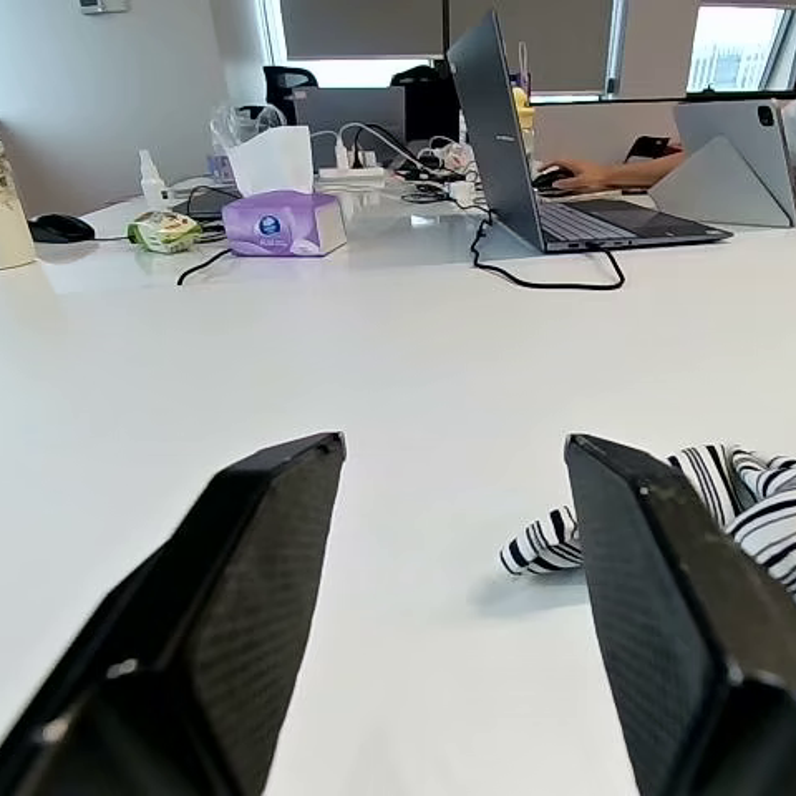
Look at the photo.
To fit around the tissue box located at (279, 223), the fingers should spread 7.3 cm.
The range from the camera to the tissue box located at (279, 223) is 58.7 cm.
